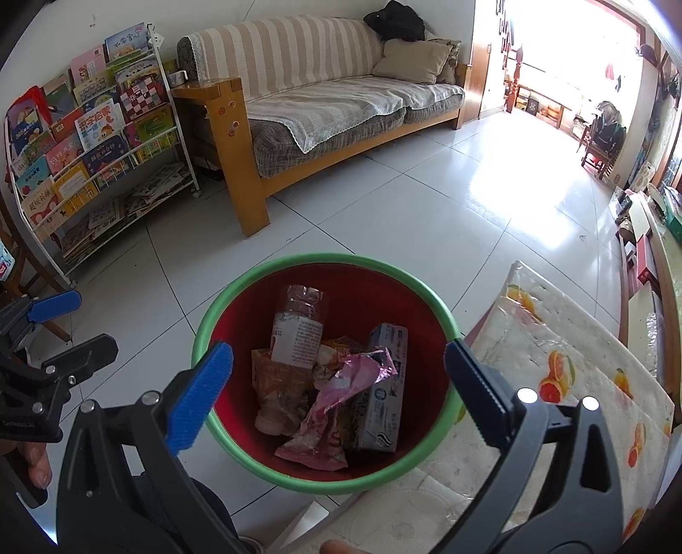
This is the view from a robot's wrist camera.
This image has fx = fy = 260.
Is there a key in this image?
No.
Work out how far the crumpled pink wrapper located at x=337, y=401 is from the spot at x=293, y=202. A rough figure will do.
Roughly 101 cm.
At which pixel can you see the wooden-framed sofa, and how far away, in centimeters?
x=324, y=107, 89 cm
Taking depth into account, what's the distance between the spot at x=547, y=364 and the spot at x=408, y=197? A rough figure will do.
Roughly 101 cm.
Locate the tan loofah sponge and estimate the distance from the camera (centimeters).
Not in the image.
